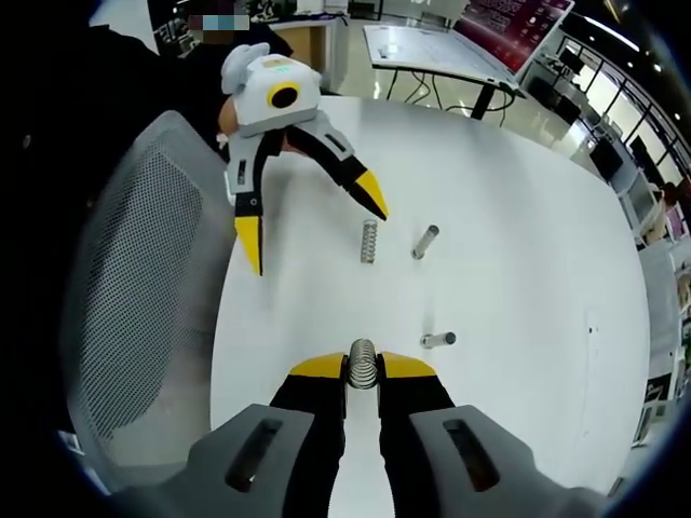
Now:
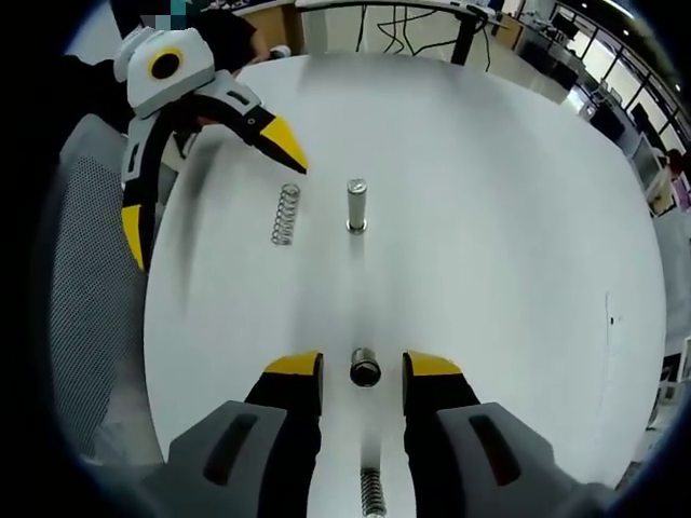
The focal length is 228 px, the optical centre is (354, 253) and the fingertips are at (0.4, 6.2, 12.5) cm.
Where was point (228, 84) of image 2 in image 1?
[325, 126]
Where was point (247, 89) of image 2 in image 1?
[342, 135]
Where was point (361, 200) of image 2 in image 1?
[431, 238]
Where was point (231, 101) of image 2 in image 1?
[329, 145]
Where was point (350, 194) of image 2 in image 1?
[427, 235]
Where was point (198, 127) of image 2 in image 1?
[278, 152]
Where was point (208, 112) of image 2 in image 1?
[302, 145]
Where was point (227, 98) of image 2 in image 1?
[325, 140]
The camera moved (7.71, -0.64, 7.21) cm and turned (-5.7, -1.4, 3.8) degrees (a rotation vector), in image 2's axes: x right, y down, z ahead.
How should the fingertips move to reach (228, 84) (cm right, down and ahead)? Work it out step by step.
Match in image 1: (325, 126)
Lens distortion: too large to triangulate
Depth ≈ 13.3 cm
Right of the camera ≈ -10.9 cm
Down from the camera ≈ -14.5 cm
Offset = (right, down, depth) - fingertips = (-10.9, -14.5, 13.3) - (0.4, 6.2, 12.5) = (-11.3, -20.7, 0.8) cm
Between the fingers? no
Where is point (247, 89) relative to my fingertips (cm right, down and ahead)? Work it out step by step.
Match in image 1: (342, 135)
Lens distortion: too large to triangulate
Depth ≈ 14.3 cm
Right of the camera ≈ -9.2 cm
Down from the camera ≈ -14.2 cm
Offset = (right, down, depth) - fingertips = (-9.2, -14.2, 14.3) - (0.4, 6.2, 12.5) = (-9.6, -20.4, 1.8) cm
Between the fingers? no
